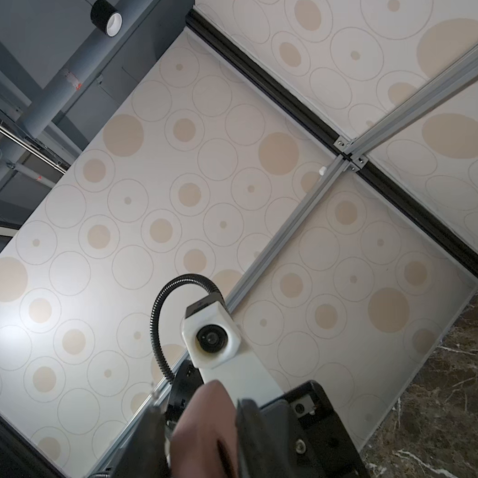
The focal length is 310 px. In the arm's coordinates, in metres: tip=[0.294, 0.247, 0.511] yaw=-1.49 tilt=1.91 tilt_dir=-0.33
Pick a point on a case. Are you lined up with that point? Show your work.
Case: pixel (201, 439)
Where the gripper would land if lowered straight down: (205, 424)
Error right in the image ≈ -0.003 m
Error up in the image ≈ -0.003 m
Image right, in the arm's axes = (cos(yaw), sin(yaw)) = (cos(-1.49), sin(-1.49)) = (0.081, -0.997)
Image up, in the arm's axes = (-sin(yaw), cos(yaw)) = (0.997, 0.081)
Move = error right * image right + error up * image up = -0.003 * (0.081, -0.997) + (-0.003) * (0.997, 0.081) = (-0.003, 0.003) m
Target = tip + move = (0.294, 0.247) + (-0.003, 0.003) = (0.291, 0.250) m
Length of the move = sqrt((-0.003)^2 + 0.003^2) = 0.004 m
Lined up (within 0.02 m)? 0.004 < 0.02, so yes
